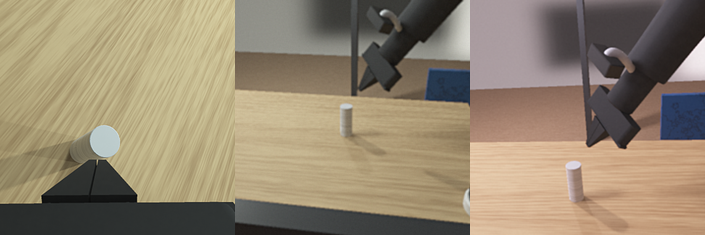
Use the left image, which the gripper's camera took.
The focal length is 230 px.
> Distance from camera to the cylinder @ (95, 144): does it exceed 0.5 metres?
no
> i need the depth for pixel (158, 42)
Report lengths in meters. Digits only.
0.397
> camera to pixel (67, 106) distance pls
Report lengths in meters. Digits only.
0.301
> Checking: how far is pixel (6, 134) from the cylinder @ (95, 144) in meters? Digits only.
0.117
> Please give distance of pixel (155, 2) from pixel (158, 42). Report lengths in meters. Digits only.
0.082
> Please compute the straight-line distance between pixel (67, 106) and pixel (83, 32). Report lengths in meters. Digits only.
0.119
